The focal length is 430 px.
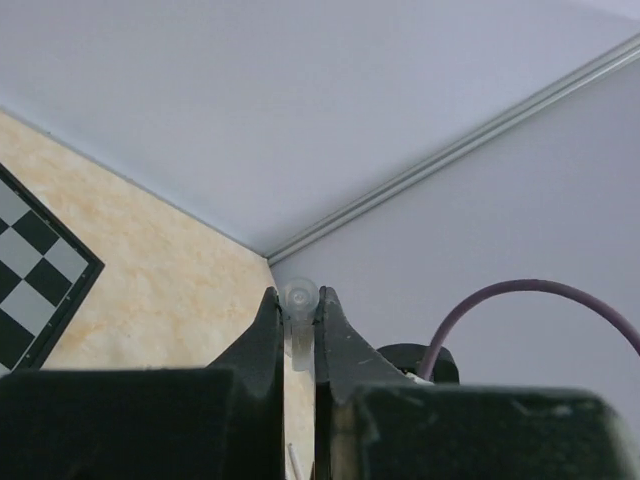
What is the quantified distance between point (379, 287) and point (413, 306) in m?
0.080

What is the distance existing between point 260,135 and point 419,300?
1.488ft

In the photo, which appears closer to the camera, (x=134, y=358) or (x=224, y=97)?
(x=134, y=358)

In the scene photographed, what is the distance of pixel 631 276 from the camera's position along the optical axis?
74.9 cm

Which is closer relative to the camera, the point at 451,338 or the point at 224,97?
the point at 224,97

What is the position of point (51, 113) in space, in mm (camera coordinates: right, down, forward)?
(-313, -147, 488)

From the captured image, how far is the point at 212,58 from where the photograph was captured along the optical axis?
1.696ft

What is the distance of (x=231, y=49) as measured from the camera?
1.699 ft

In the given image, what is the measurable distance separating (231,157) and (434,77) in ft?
1.175

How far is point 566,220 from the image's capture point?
2.662ft

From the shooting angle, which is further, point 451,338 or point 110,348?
point 451,338

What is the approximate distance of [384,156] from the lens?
33.70 inches

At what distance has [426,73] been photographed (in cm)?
70.0

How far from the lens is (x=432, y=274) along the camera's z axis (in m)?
0.875

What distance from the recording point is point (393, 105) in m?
0.734

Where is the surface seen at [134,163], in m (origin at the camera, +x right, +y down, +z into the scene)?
(-0.263, -0.109, 0.602)

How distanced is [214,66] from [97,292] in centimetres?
30.2
